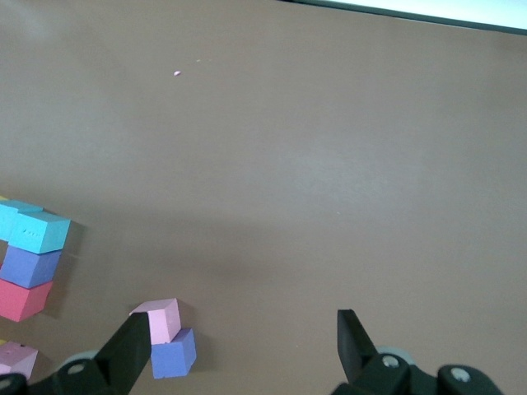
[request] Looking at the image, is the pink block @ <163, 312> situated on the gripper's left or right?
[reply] left
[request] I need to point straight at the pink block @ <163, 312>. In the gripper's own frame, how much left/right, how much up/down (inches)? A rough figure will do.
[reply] 6 inches left, 7 inches down
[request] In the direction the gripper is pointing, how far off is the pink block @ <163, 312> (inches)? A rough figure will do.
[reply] 14 inches
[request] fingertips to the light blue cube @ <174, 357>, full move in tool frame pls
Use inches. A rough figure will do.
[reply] 5 inches left, 10 inches down, 14 inches forward
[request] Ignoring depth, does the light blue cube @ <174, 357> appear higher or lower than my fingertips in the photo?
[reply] lower
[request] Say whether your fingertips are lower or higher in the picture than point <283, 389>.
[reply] higher
